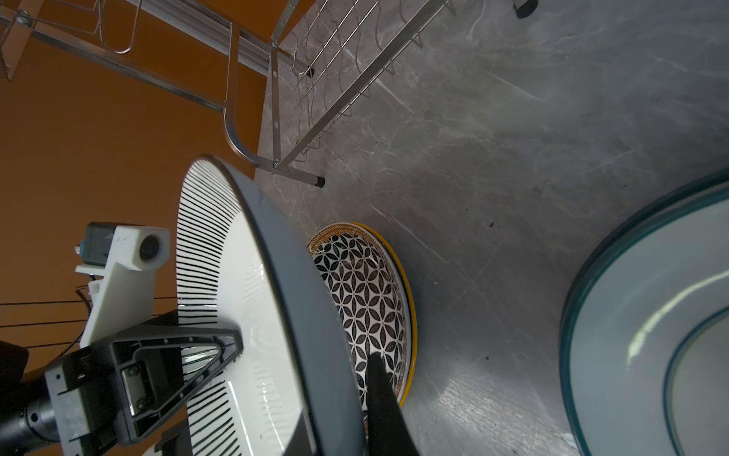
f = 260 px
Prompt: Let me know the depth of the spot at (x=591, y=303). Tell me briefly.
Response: Roughly 13.2 cm from the viewpoint.

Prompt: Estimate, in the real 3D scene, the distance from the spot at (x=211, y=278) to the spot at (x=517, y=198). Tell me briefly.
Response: Roughly 23.9 cm.

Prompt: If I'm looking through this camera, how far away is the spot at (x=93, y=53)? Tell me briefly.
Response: Its depth is about 25.5 cm.

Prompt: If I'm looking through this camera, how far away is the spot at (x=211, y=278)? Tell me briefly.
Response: 17.8 cm, roughly.

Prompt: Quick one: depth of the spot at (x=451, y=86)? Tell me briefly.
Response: It's roughly 26.5 cm from the lens.

